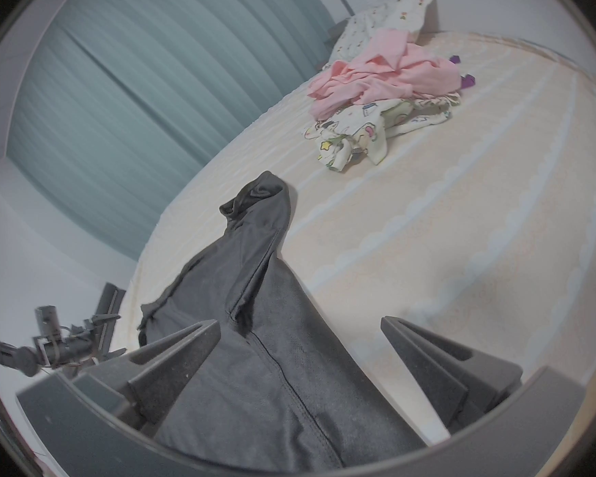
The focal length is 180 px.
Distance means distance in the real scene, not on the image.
Straight-line distance, the spot at (338, 146) to the spot at (184, 220): 23.9 inches.
Straight-line distance, the spot at (202, 102) to the spot at (269, 135): 41.3 inches.
Straight-line distance, the spot at (331, 159) to the spot at (208, 229): 12.6 inches.
For the spot at (208, 229) versus the spot at (331, 159), closer to the camera is the spot at (331, 159).
The spot at (338, 146) lies at roughly 9.5 inches from the camera.
